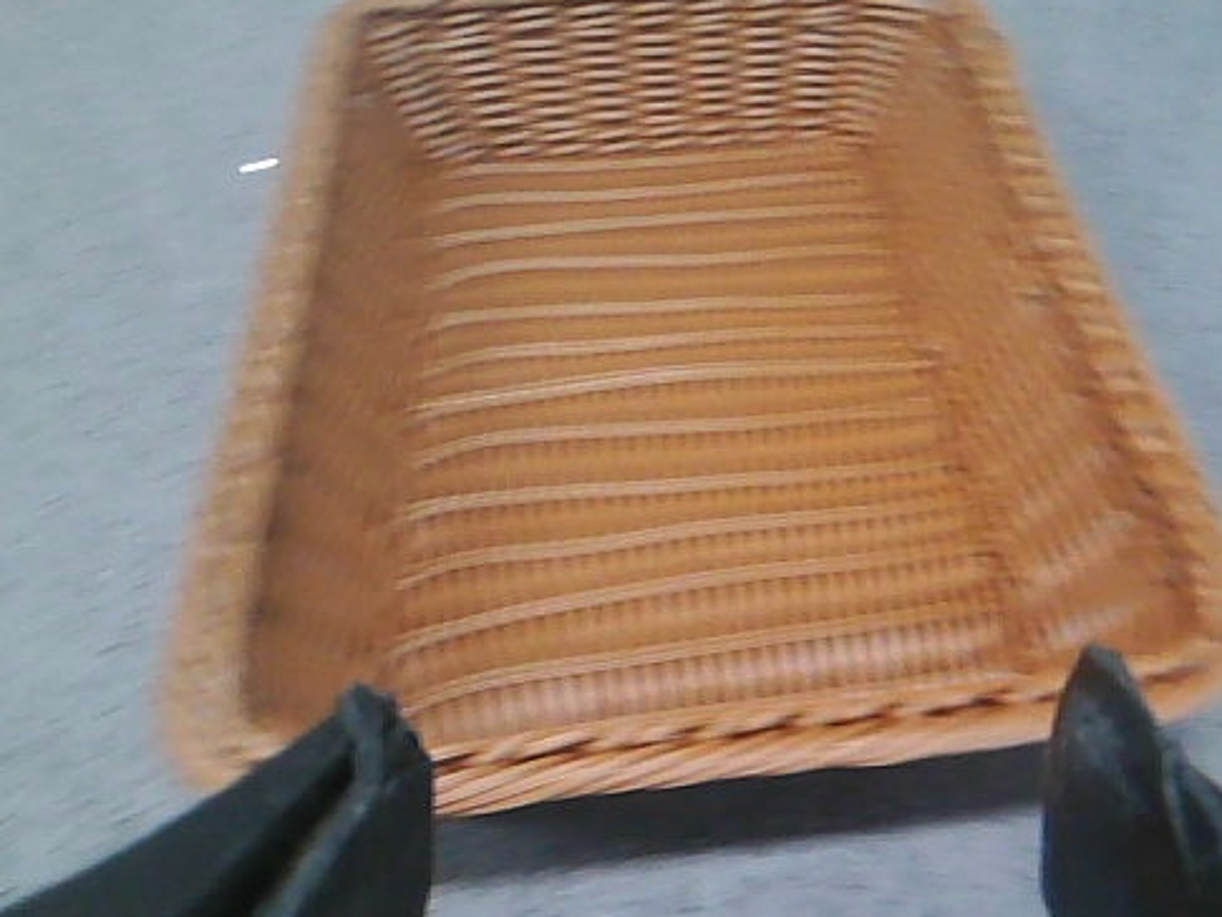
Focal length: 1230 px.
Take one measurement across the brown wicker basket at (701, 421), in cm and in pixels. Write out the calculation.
Real size ≈ 23.9 cm
Edges: (234, 415), (1136, 349)
Apparent size = sqrt((1136 - 234)^2 + (415 - 349)^2) = 904 px
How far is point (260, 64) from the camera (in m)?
0.552
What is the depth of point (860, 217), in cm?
47.1
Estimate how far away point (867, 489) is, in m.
0.375
